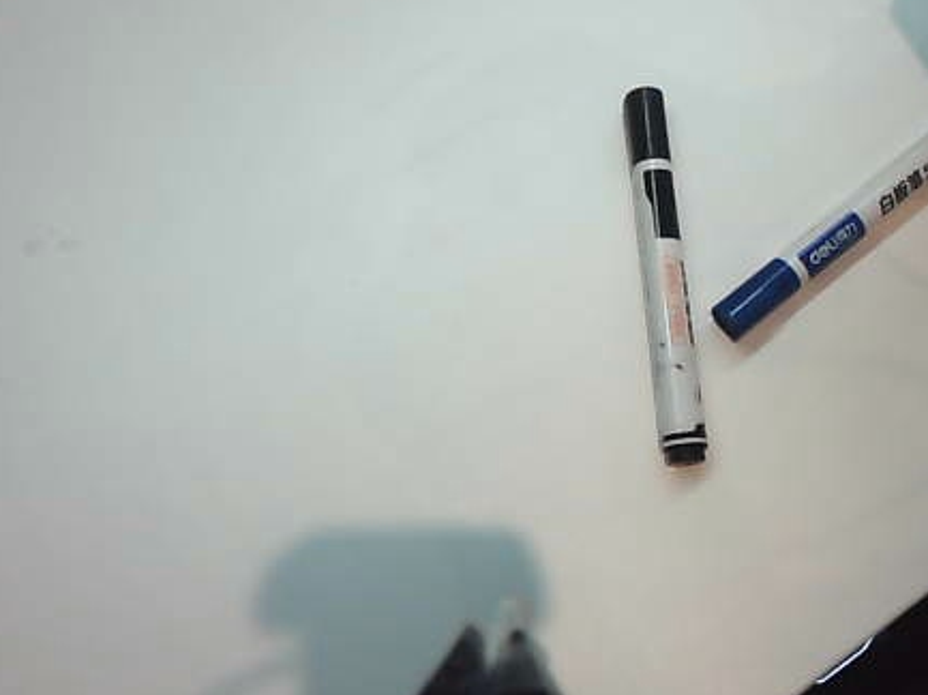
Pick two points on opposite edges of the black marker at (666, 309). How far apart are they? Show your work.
Real size ≈ 14.3 cm
Edge pixels: (640, 89), (686, 466)
Apparent size = √((686 - 640)² + (466 - 89)²) = 380 px
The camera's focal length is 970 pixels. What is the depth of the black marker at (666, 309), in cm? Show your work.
Depth = focal length · real size / apparent size = 970 · 14.3 / 380 = 36.5 cm
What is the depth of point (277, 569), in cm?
32.6
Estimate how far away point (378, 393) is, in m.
0.347
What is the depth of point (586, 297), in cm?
36.0
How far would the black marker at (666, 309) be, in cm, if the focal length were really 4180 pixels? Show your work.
Depth = focal length · real size / apparent size = 4180 · 14.3 / 380 = 157.3 cm
